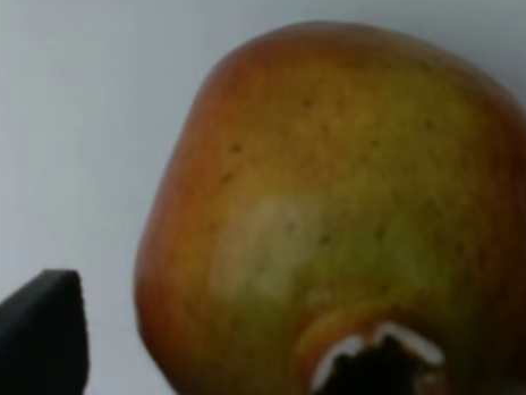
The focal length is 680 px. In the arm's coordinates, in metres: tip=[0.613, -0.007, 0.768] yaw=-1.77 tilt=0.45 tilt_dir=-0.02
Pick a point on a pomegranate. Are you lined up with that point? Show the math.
Pomegranate: pixel (357, 213)
Where the gripper would land: (325, 303)
Offset right in the picture ~ 0.006 m
Offset up in the picture ~ 0.017 m
Picture right, in the arm's axes = (cos(yaw), sin(yaw)) = (cos(-1.77), sin(-1.77)) = (-0.198, -0.980)
Picture up, in the arm's axes = (-sin(yaw), cos(yaw)) = (0.980, -0.198)
Move = offset right * picture right + offset up * picture up = 0.006 * (-0.198, -0.980) + 0.017 * (0.980, -0.198) = (0.015, -0.009) m
Target = tip + move = (0.613, -0.007) + (0.015, -0.009) = (0.628, -0.016) m
Length of the move = sqrt(0.015**2 + (-0.009)**2) = 0.017 m
Lined up (within 0.02 m)? 0.017 < 0.02, so yes
